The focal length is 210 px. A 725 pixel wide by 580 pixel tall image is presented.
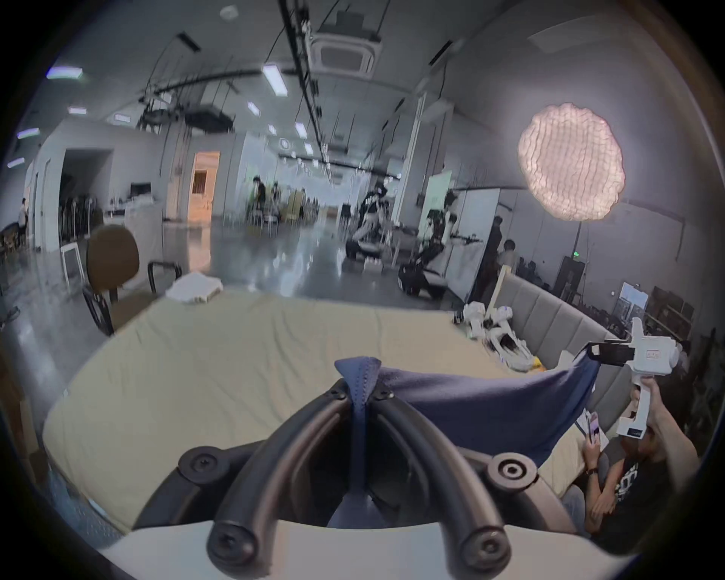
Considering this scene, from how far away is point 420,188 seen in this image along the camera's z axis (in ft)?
18.14

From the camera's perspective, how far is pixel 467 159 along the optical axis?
5.98 metres

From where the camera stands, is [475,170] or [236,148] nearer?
[236,148]

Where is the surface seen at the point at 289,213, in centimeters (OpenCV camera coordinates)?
(-237.0, -248.4, 637.4)

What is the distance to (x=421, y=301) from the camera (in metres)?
2.88

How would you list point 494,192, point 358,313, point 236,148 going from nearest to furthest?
point 358,313 → point 494,192 → point 236,148

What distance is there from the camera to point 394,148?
621.2cm

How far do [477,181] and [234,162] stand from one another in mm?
8139

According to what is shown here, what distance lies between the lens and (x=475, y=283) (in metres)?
2.88

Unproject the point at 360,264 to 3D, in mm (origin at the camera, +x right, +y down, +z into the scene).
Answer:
(-40, -504, 4076)

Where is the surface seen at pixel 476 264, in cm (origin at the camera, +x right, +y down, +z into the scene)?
(166.6, -38.5, 284.0)

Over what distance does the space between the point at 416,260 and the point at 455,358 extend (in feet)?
7.54

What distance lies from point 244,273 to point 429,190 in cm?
393.9

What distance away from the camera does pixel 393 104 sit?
200.91 inches

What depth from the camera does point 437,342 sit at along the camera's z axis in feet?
3.17

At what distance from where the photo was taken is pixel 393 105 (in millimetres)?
5126

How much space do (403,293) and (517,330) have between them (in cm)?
199.6

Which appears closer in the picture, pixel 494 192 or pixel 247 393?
pixel 247 393

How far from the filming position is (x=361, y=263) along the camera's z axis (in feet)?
13.53

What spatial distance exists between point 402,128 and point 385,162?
136.5 centimetres

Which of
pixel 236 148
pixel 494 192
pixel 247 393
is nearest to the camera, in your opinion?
pixel 247 393

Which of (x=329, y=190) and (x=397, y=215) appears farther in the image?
(x=329, y=190)

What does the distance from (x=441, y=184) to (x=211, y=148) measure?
6856mm
